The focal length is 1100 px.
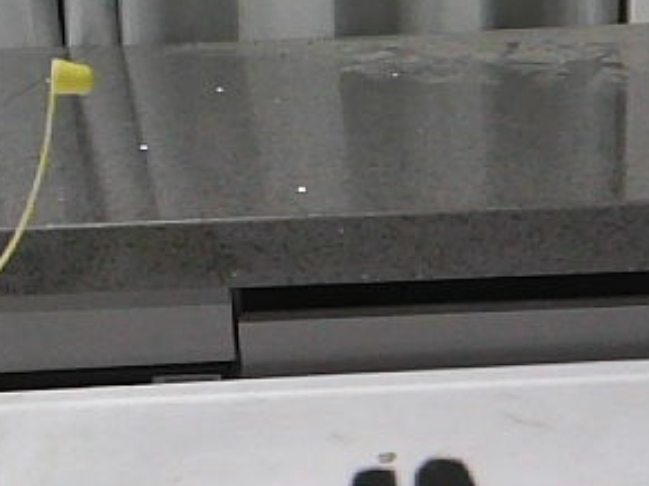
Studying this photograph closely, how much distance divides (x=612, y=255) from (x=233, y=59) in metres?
0.567

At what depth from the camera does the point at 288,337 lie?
2.038 feet

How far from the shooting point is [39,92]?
3.110 feet

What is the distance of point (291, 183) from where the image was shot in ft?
2.125

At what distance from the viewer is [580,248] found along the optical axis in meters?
0.581

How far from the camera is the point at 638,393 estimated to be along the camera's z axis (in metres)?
0.569

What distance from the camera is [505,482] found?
1.637 ft

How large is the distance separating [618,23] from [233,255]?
0.725 meters

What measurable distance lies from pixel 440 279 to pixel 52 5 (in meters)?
0.714

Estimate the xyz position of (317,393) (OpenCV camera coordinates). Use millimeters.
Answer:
(-3, 82, 597)

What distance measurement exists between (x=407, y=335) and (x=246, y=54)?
0.538 metres

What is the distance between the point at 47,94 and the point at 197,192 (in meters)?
0.348

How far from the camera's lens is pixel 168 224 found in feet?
1.935

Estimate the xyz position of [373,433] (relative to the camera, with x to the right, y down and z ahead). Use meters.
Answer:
(0.025, 0.096, 0.551)

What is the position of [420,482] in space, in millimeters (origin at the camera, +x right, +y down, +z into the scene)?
(10, 24, 110)

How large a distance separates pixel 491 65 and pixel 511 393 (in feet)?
1.470

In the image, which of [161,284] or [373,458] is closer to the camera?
[373,458]

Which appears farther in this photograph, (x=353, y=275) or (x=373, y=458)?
(x=353, y=275)

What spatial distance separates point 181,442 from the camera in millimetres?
556

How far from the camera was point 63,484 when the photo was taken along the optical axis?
0.529 meters
